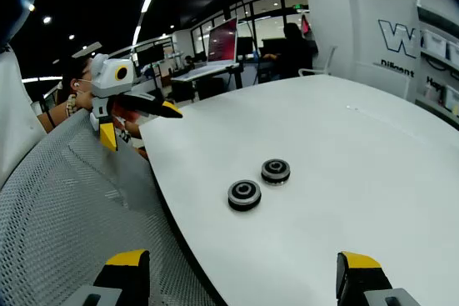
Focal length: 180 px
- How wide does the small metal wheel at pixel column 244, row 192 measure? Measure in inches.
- 1.6in
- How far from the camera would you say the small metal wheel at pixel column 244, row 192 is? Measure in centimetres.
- 22.1cm
